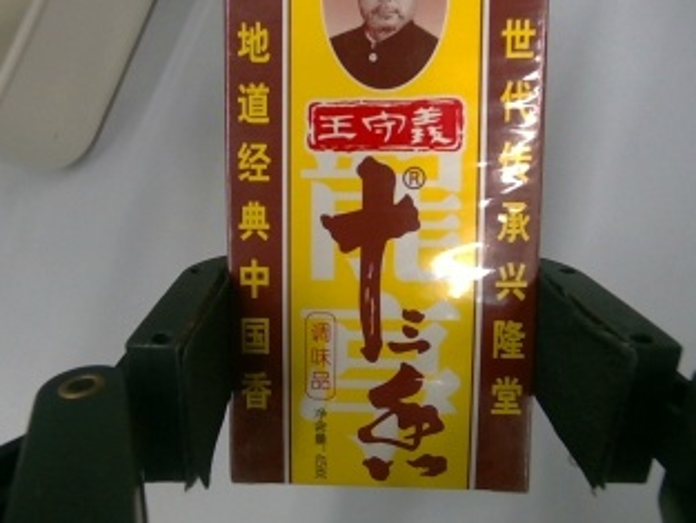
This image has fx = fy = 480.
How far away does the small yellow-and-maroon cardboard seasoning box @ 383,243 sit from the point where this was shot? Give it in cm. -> 8.2 centimeters
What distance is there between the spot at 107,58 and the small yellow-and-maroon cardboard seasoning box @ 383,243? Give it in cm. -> 15.1 centimeters
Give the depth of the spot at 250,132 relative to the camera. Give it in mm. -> 80 millimeters
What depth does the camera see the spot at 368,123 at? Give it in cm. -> 8.0 centimeters
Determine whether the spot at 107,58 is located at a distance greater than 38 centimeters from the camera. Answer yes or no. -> no
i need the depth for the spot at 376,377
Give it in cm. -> 8.4 centimeters
